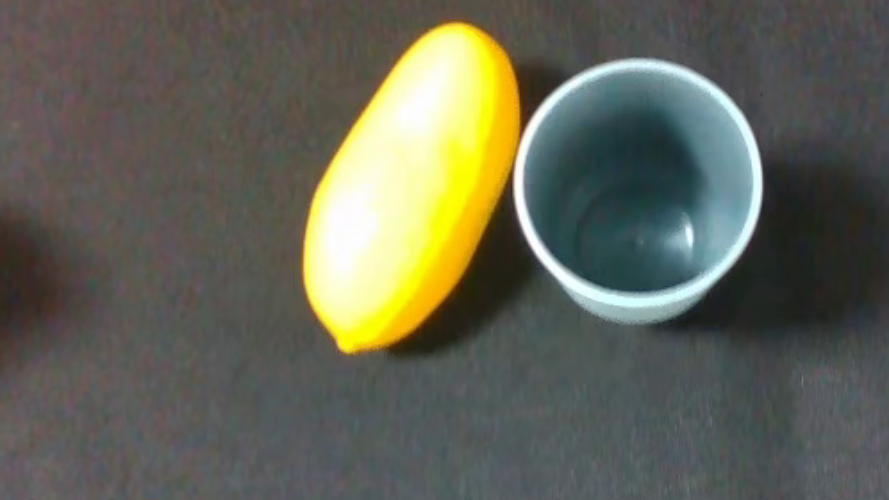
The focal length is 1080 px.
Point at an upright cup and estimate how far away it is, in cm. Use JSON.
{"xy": [638, 188], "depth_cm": 42.2}
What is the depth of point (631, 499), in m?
0.417
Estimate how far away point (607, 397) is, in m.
0.420
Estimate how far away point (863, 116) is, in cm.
42.2
